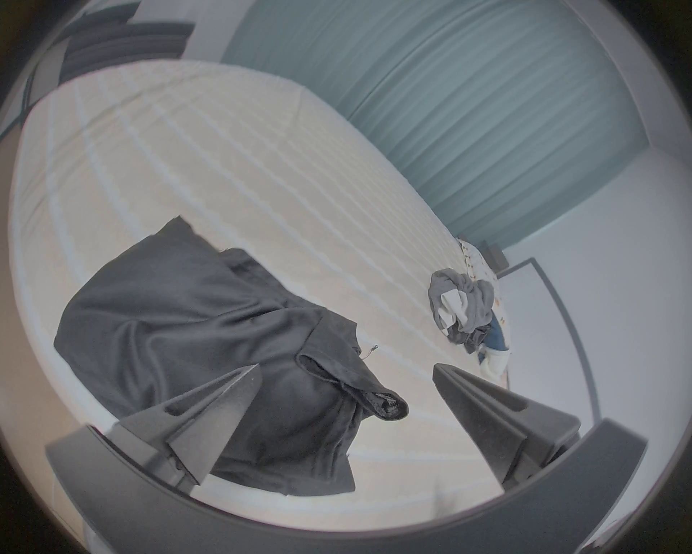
Tell me: the spot at (435, 286) or the spot at (351, 329), which is nearer the camera? the spot at (351, 329)
Tell me whether the spot at (341, 399) is closer to the camera than the spot at (458, 411). (Y/N) N
Compare the spot at (349, 131) with the spot at (477, 346): which one is closer to the camera? the spot at (477, 346)
